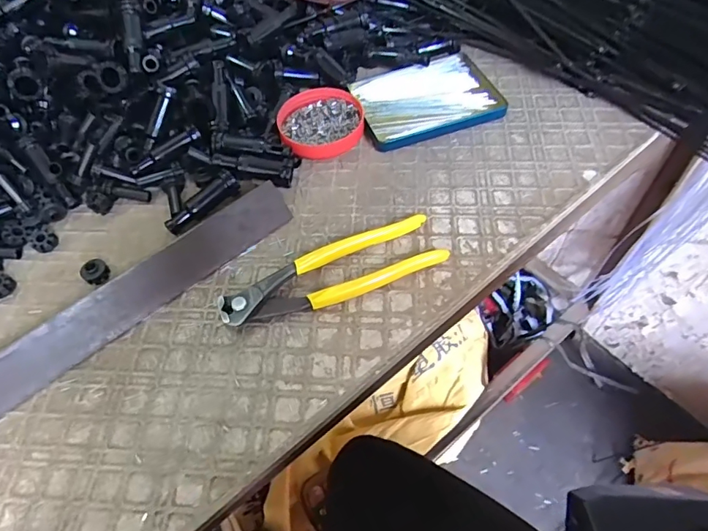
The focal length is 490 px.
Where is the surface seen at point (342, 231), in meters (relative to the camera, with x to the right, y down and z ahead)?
(-0.009, -0.027, 0.393)

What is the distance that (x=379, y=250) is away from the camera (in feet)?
1.251

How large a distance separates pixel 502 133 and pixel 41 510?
0.447 m

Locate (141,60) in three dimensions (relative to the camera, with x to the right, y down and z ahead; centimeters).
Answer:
(-18.4, -17.7, 42.5)

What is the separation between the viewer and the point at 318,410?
12.17 inches

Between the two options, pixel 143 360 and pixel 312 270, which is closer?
pixel 143 360

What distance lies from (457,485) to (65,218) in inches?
17.19

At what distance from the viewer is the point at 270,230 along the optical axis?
398mm

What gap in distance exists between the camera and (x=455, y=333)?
1007 millimetres

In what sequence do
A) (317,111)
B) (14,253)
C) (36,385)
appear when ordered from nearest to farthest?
(36,385), (14,253), (317,111)

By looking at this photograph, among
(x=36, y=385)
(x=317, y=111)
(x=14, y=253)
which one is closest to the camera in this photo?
(x=36, y=385)

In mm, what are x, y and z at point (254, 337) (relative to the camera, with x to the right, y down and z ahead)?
(-69, 50, 343)

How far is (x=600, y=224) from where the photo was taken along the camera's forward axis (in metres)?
0.987

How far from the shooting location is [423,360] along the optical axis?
984 millimetres

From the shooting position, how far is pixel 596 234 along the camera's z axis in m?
1.012

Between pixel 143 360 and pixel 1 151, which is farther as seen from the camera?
pixel 1 151

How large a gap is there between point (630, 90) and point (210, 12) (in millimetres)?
427

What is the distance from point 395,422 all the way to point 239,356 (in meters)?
0.665

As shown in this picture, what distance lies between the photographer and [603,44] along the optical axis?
480 mm

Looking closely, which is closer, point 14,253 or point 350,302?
point 350,302

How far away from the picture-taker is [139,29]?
0.430m

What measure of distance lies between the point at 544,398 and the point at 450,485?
0.669m

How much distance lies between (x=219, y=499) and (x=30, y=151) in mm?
329
